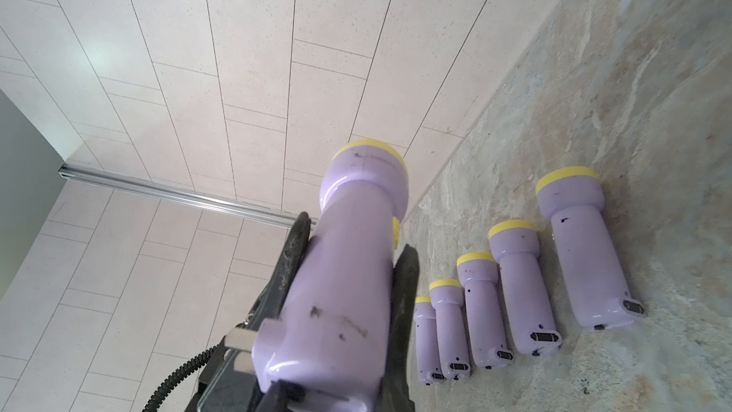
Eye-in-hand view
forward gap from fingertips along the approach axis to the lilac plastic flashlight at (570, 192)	193 mm
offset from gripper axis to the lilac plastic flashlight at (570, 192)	right: 209 mm; down: 20 mm
